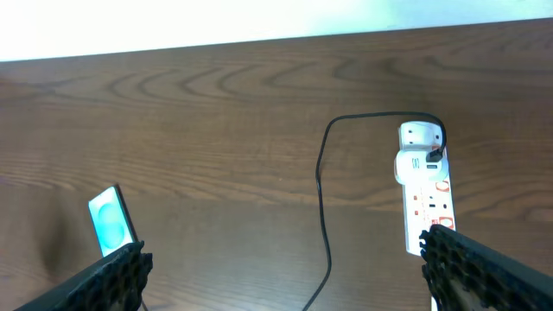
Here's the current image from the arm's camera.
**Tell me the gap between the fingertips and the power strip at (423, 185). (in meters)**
0.395 metres.

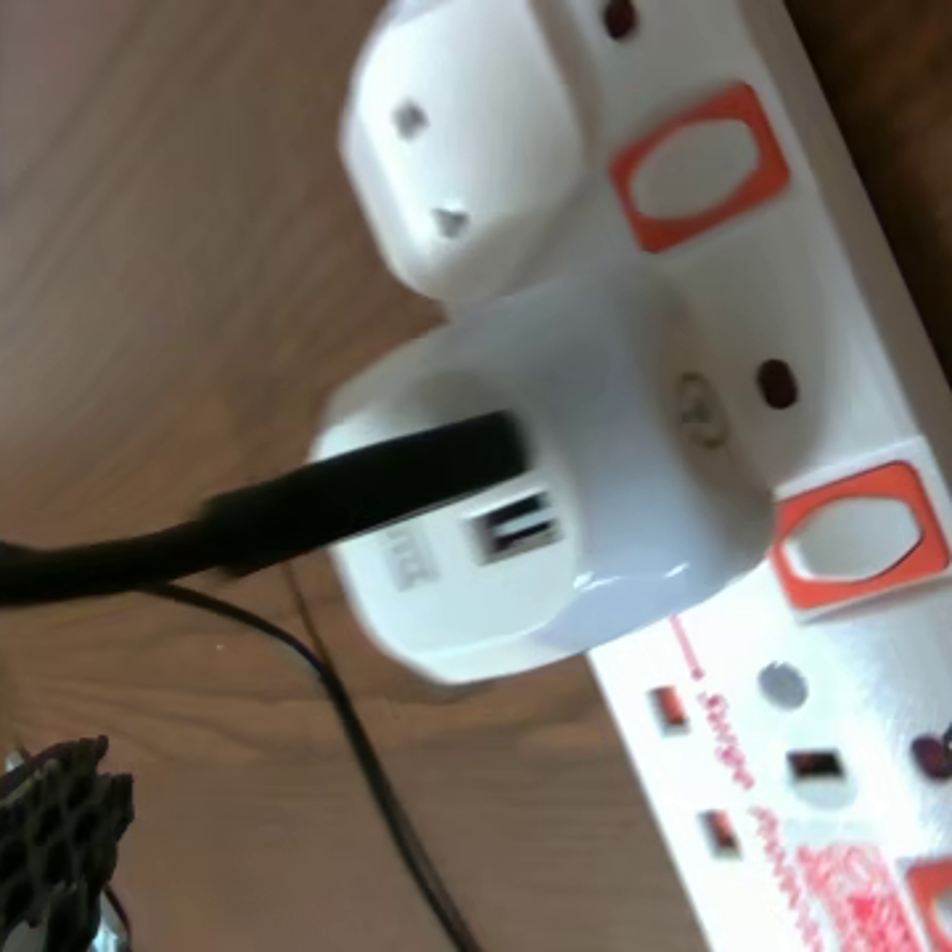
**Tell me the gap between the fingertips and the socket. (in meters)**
0.058 metres.

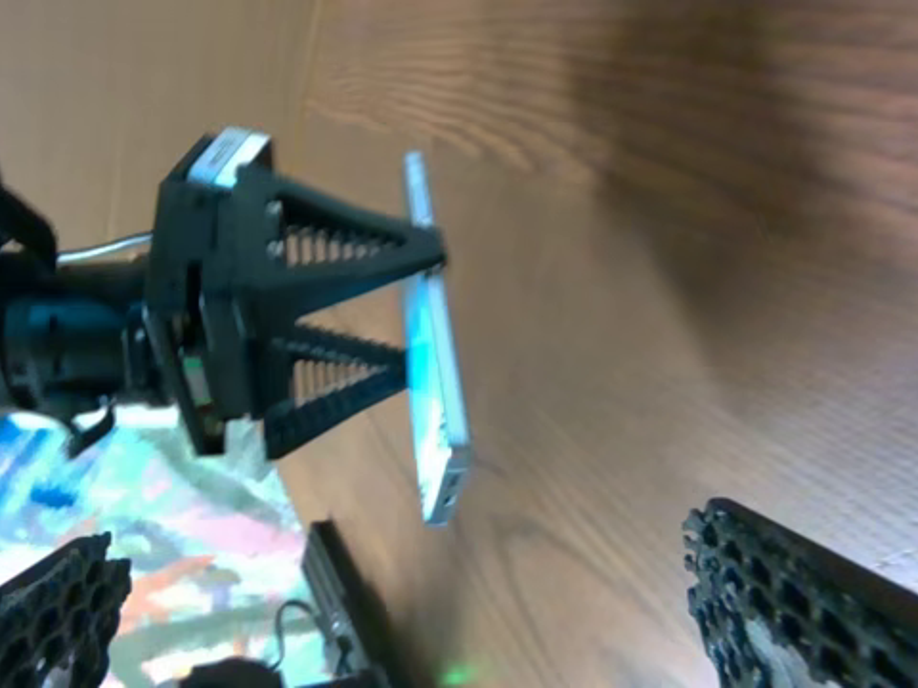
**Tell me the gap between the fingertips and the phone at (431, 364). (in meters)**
0.120 metres.

